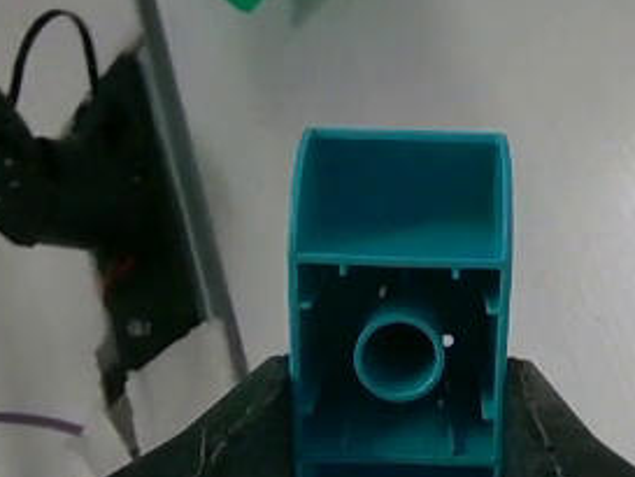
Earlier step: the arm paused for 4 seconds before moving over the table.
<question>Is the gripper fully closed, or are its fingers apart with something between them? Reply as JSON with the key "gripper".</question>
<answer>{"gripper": "fingers apart with something between them"}</answer>
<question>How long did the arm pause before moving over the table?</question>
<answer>4 seconds</answer>
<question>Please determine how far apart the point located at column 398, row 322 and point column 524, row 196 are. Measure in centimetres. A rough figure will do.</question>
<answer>The distance of the point located at column 398, row 322 from point column 524, row 196 is about 25 centimetres.</answer>
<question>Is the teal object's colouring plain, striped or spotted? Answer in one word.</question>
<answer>Plain</answer>
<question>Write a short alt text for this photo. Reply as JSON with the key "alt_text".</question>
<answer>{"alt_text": "A hollow plastic piece with a round tube inside, seen between dark gripper fingers above a pale surface"}</answer>
